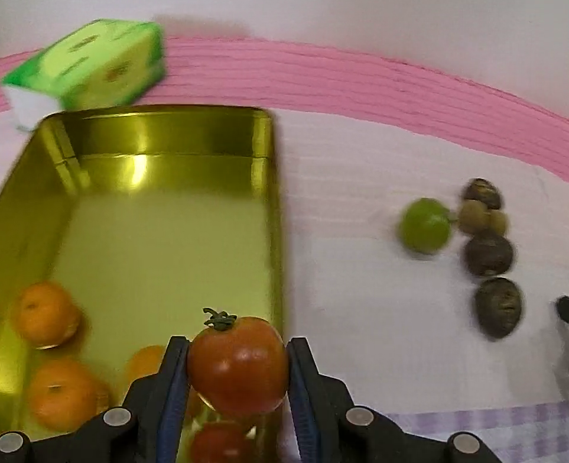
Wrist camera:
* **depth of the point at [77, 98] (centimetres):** 23.8
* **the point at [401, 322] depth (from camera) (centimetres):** 21.5
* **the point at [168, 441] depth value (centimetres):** 7.2
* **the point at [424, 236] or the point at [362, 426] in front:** point at [362, 426]
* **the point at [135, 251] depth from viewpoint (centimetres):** 21.8
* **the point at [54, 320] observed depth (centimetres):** 16.3
